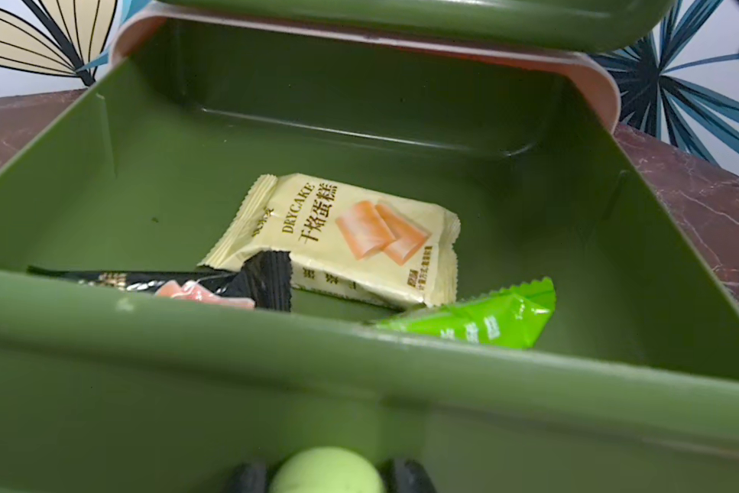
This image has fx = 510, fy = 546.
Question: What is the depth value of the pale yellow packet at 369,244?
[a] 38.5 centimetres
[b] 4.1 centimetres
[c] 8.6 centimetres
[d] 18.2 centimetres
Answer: [d]

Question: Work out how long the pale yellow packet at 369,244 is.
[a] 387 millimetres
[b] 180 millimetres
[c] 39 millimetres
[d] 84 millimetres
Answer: [d]

